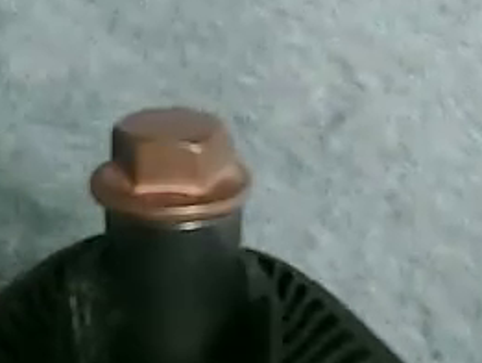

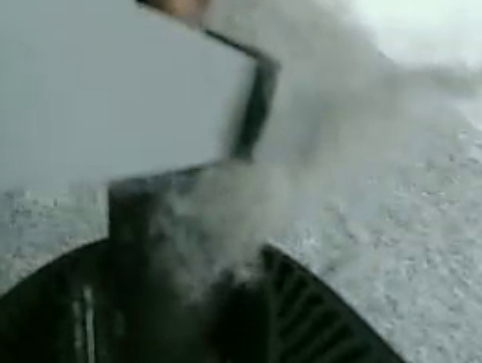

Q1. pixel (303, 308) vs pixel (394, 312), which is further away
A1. pixel (394, 312)

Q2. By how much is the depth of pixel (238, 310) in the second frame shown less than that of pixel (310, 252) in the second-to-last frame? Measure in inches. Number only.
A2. 5.7

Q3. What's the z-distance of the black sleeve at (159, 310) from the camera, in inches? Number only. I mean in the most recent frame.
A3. 4.6

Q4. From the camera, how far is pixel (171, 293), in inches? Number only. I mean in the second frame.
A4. 4.5

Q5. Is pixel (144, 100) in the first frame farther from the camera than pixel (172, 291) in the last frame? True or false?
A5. true

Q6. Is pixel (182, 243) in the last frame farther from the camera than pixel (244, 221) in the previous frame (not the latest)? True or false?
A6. false

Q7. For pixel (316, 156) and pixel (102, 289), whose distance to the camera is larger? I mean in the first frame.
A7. pixel (316, 156)

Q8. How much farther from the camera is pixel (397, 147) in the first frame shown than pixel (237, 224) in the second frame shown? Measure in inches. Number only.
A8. 7.8

